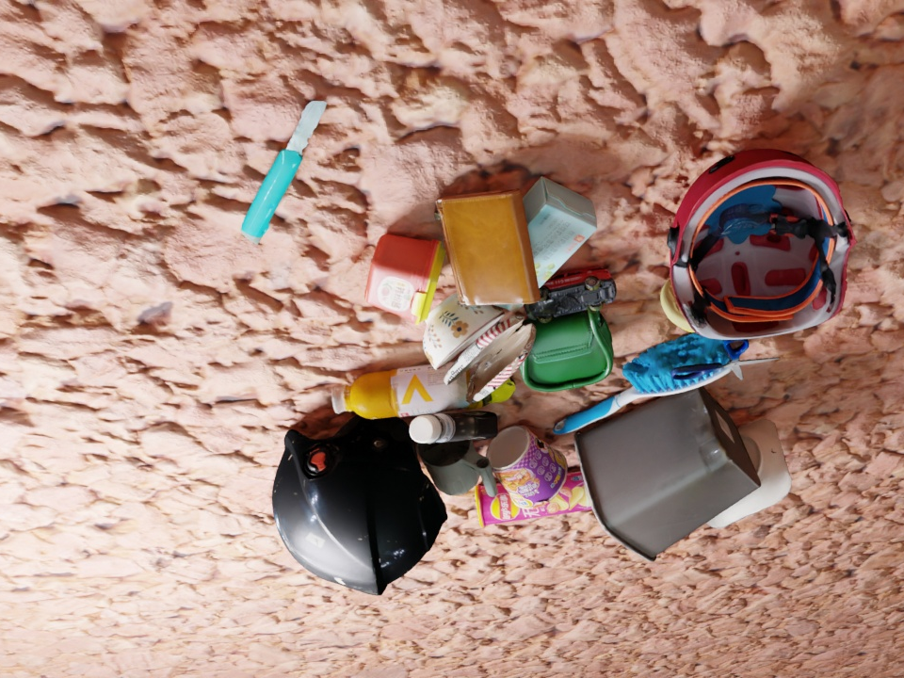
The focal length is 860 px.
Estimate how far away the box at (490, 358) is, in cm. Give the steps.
Edge pixels: (463, 391), (535, 329)
Real size ≈ 12.3 cm
Size in the image = √((535 − 463)² + (391 − 329)²) = 95 px
Depth = focal length × real size / size in the image = 860 × 12.3 / 95 = 111.3 cm
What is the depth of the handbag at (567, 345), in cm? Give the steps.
Edge pixels: (521, 365), (613, 365)
Real size ≈ 12.4 cm
Size in the image = 613 − 521 = 92 px
Depth = focal length × real size / size in the image = 860 × 12.4 / 92 = 115.9 cm
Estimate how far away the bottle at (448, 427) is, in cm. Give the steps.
Edge pixels: (408, 430), (497, 423)
Real size ≈ 12.4 cm
Size in the image = √((497 − 408)² + (430 − 423)²) = 89 px
Depth = focal length × real size / size in the image = 860 × 12.4 / 89 = 119.8 cm
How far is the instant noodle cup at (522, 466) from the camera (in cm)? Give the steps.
Edge pixels: (504, 429), (552, 497)
Real size ≈ 13.2 cm
Size in the image = √((552 − 504)² + (497 − 429)²) = 83 px
Depth = focal length × real size / size in the image = 860 × 13.2 / 83 = 136.8 cm
